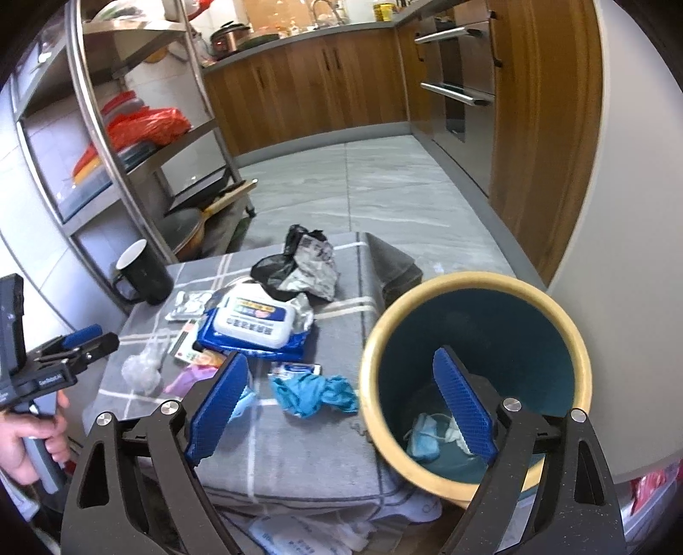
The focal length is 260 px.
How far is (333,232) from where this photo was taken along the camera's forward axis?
2.841ft

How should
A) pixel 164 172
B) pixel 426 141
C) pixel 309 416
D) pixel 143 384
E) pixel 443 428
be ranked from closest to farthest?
pixel 309 416 < pixel 143 384 < pixel 443 428 < pixel 164 172 < pixel 426 141

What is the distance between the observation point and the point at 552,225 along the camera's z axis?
382 millimetres

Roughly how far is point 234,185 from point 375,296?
65.6cm

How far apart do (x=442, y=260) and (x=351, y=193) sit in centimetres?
51.4

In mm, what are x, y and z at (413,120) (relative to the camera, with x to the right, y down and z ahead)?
(428, -963, 1311)

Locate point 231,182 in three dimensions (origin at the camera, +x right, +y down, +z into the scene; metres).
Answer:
(-0.434, -0.390, 0.914)

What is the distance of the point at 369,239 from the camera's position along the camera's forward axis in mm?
453

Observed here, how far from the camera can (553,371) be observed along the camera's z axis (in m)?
0.227

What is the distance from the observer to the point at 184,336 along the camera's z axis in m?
0.341

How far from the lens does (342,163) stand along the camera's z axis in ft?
4.174

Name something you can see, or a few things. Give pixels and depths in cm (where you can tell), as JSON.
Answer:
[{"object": "steel rack", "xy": [128, 162]}, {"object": "teal glove", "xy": [316, 393], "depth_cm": 23.0}, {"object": "white wall", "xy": [632, 214]}, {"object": "teal bin", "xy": [491, 333], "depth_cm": 31.8}]

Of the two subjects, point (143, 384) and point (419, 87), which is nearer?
point (143, 384)

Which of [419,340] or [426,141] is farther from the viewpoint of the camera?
[426,141]

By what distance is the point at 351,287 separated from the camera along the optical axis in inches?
14.37

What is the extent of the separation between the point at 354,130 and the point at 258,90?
2.197 ft

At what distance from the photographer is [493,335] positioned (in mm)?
318

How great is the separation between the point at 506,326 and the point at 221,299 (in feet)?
1.247
